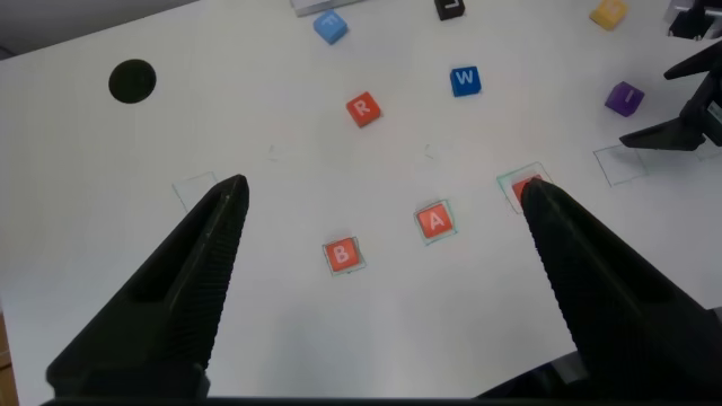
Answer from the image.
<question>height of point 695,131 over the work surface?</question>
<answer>Approx. 10.8 centimeters.</answer>
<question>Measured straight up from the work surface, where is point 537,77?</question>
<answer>Approx. 0.0 centimeters.</answer>
